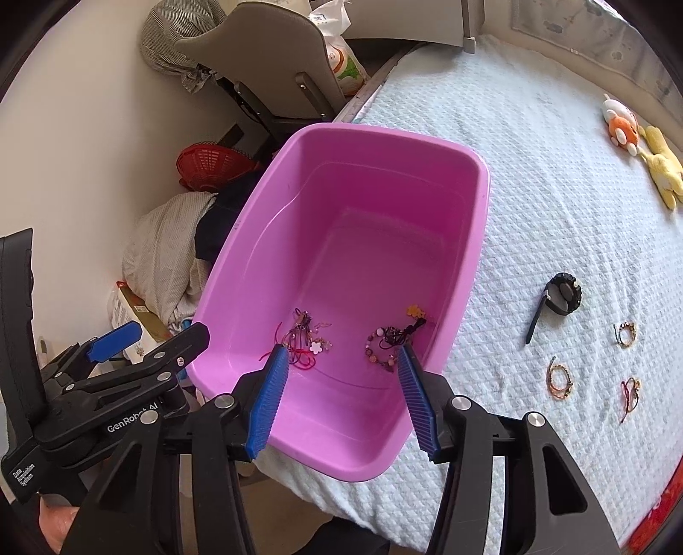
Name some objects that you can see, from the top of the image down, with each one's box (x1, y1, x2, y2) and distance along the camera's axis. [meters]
- pink plastic tub: [188, 124, 489, 482], 0.449 m
- red plastic basket: [176, 143, 257, 192], 0.791 m
- striped cloth: [122, 192, 215, 333], 0.745 m
- beaded bracelet: [365, 305, 426, 372], 0.384 m

